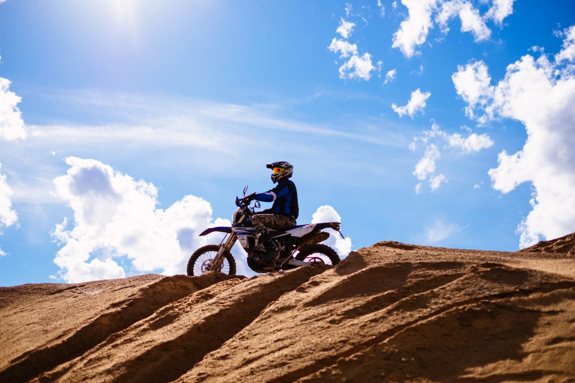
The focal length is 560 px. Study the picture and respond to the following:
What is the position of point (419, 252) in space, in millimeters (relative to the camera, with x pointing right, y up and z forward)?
(1917, -891, 8148)

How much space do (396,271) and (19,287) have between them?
989cm

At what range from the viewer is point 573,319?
18.2 ft

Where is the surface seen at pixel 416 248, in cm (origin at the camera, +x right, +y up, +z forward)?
(206, -91, 895)

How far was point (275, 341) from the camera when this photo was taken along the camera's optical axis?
20.6 ft

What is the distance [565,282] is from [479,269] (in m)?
0.93

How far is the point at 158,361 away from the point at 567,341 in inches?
183

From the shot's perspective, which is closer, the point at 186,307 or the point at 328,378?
the point at 328,378

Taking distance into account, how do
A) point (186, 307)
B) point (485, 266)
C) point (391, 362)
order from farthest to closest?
point (186, 307)
point (485, 266)
point (391, 362)

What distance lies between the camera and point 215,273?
10.3 meters

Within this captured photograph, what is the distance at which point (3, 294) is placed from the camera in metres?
12.9

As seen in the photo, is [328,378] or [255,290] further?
[255,290]

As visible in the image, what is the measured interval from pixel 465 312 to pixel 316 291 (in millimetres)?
2040

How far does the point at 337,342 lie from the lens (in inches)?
229

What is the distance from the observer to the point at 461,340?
18.1ft

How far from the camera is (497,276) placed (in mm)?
6523

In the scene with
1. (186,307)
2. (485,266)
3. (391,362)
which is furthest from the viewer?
(186,307)

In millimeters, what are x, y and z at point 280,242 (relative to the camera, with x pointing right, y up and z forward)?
(-135, -981, 10750)

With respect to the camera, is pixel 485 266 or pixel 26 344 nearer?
pixel 485 266

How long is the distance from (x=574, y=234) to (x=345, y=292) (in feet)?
23.8

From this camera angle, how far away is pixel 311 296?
7.09 meters

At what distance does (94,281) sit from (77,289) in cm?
48

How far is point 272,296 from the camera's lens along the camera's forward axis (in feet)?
26.4
